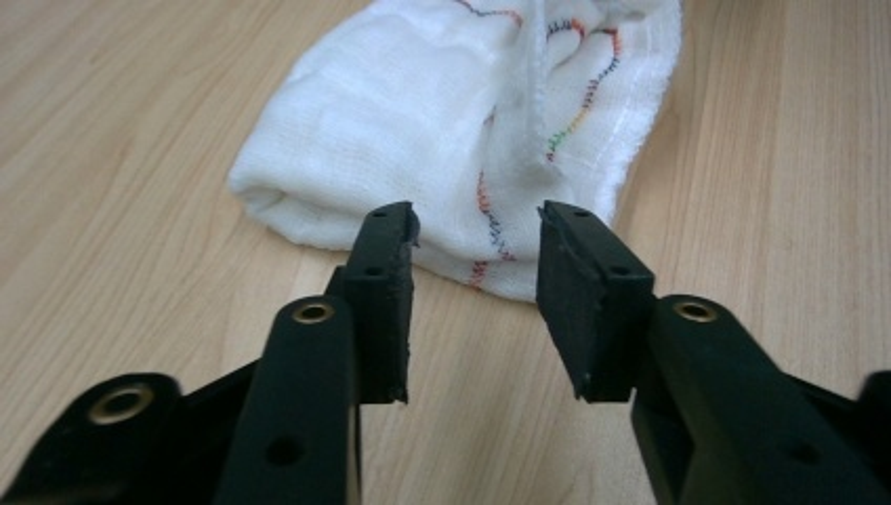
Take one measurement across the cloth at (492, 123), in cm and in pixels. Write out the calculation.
True span ≈ 12.8 cm
Edge pixels: (293, 72), (631, 159)
Span in the image = √((631 − 293)² + (159 − 72)²) = 349 px
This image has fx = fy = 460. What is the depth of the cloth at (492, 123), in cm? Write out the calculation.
Distance from the camera = focal length × true span ÷ span in the image = 460 × 12.8 ÷ 349 = 16.9 cm
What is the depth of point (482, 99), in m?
0.17
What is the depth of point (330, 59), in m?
0.17
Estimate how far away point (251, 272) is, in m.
0.17
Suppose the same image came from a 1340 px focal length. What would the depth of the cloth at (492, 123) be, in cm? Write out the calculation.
Distance from the camera = focal length × true span ÷ span in the image = 1340 × 12.8 ÷ 349 = 49.1 cm
